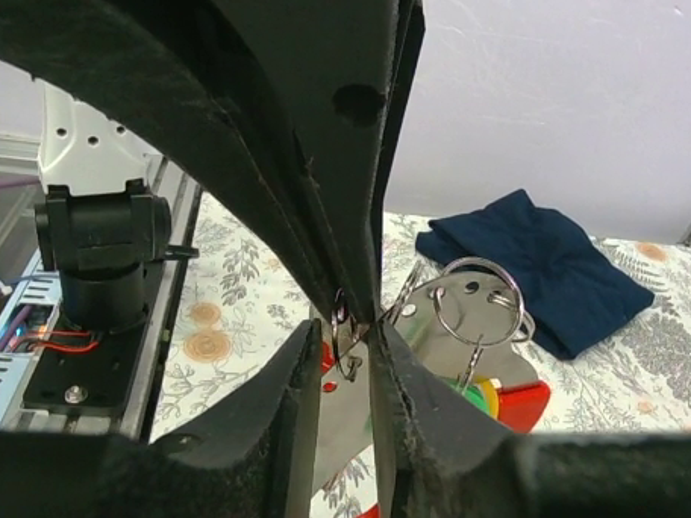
The spot at pixel 164,337 has a depth from the camera of 51.7 cm.
Seen from the camera, the spot at pixel 431,106 lies at a depth of 73.1 cm.
From where the picture was taken, the spot at pixel 658,73 is about 72.5 cm away.
